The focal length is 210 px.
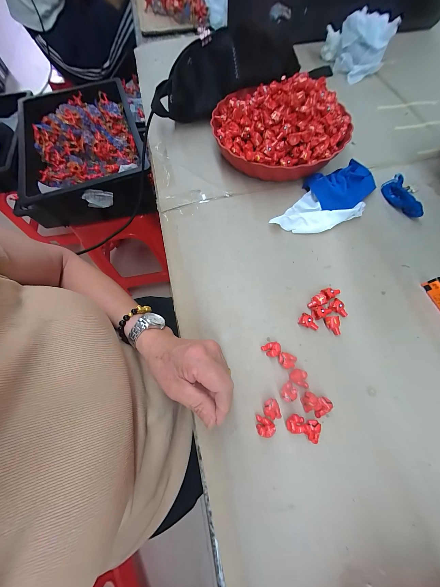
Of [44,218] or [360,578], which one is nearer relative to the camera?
[360,578]

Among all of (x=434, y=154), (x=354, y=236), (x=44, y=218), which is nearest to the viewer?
(x=354, y=236)

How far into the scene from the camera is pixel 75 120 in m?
0.57

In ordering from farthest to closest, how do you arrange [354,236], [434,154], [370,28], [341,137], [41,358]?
[370,28]
[434,154]
[341,137]
[354,236]
[41,358]

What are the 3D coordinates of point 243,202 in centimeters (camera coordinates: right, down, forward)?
(4.1, -15.6, 35.8)

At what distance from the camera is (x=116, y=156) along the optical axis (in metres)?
0.58

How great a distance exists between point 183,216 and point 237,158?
0.13 metres

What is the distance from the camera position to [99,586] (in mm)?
552

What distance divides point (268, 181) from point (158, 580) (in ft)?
4.13

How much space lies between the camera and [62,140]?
1.898ft

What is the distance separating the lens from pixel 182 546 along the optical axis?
0.75 m

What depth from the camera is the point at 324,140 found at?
333 mm

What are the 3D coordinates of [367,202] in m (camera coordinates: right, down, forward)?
(0.249, -0.153, 0.350)

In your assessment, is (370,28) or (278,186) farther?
(370,28)

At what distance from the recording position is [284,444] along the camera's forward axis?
9.31 inches

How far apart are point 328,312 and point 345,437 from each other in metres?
0.15

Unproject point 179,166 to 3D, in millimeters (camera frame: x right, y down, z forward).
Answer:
(-77, -244, 398)

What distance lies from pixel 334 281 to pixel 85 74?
1252 mm

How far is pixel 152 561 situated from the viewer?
0.73 m

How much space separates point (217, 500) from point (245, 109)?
54.6 cm

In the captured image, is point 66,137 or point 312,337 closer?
point 312,337

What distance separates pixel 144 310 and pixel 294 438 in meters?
0.24

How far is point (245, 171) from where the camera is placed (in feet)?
1.22
